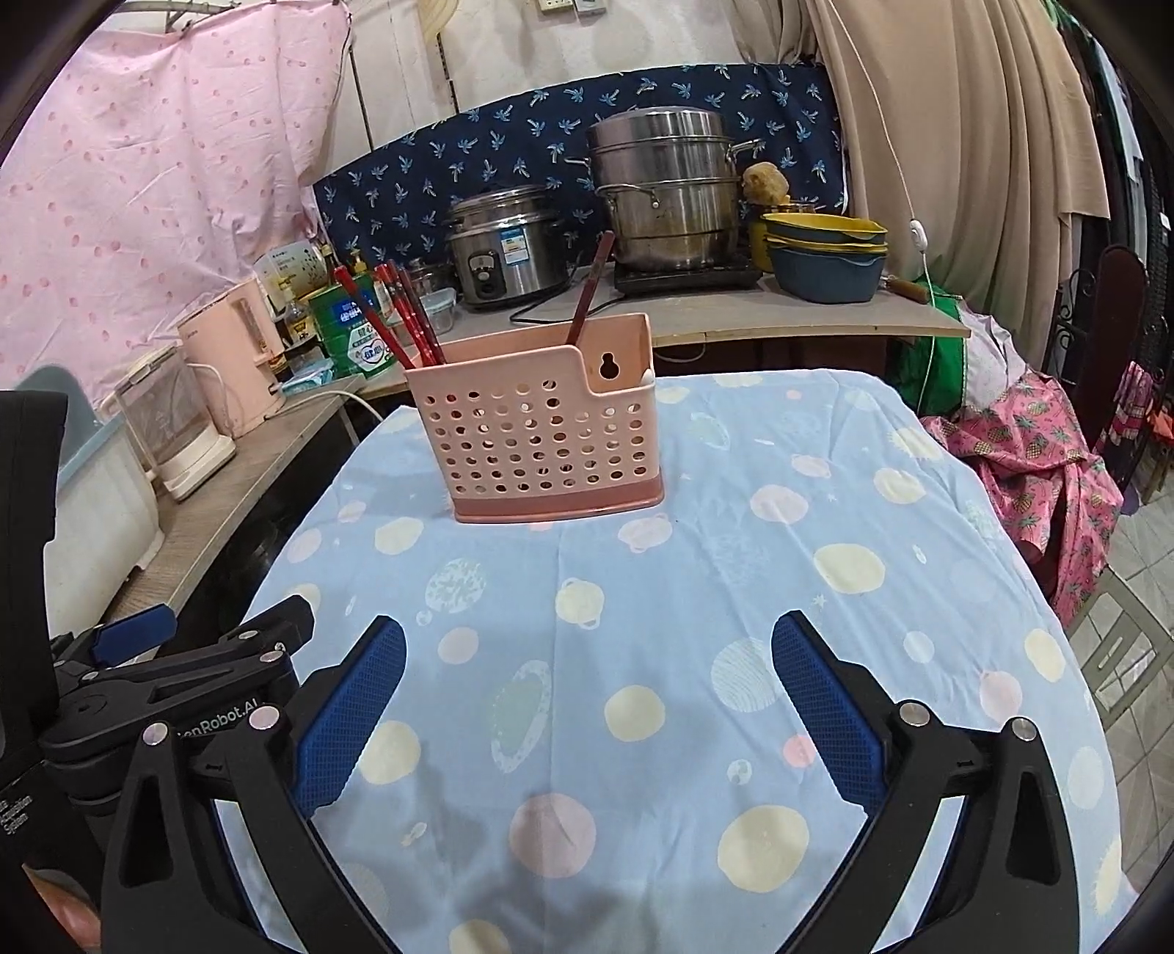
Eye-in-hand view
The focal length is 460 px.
Measured across, the pink perforated utensil basket at (540, 428) comes to 7.1 inches.
The depth of the blue patterned cloth at (385, 207) is 39.4 inches.
The segment joining the blue patterned cloth at (385, 207) and the blue bowl at (813, 276) has a length of 43.7 inches.
Looking through the camera, the blue bowl at (813, 276) is about 25.2 inches away.
